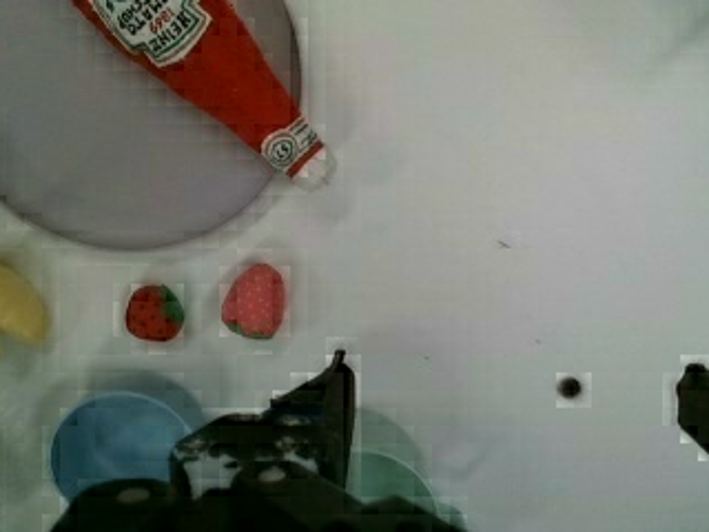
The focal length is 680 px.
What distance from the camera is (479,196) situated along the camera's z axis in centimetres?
49.0

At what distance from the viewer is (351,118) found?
0.479 metres

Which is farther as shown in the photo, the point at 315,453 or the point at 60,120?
the point at 60,120

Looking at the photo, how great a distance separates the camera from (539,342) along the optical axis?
481 millimetres

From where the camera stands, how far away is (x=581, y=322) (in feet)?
1.576

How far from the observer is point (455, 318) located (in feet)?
1.597

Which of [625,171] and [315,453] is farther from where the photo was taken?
[625,171]

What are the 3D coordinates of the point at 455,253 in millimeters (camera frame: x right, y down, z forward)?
(73, -9, 489)

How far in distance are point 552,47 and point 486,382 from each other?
0.777 ft

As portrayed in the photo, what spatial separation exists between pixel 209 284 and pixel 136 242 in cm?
5.8

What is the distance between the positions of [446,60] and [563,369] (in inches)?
9.06

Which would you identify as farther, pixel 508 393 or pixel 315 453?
pixel 508 393

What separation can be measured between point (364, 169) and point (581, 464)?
25.5 centimetres

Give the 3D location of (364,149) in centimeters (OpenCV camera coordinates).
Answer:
(0.7, -8.2, 48.2)

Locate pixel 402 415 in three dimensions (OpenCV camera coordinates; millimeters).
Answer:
(34, 106, 484)

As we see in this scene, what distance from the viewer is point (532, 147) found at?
484 mm

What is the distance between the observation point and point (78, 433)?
0.488m

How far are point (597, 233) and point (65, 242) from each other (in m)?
0.380

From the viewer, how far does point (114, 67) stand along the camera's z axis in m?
0.465

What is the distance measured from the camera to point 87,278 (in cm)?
50.8

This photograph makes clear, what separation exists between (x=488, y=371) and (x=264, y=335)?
15.9cm
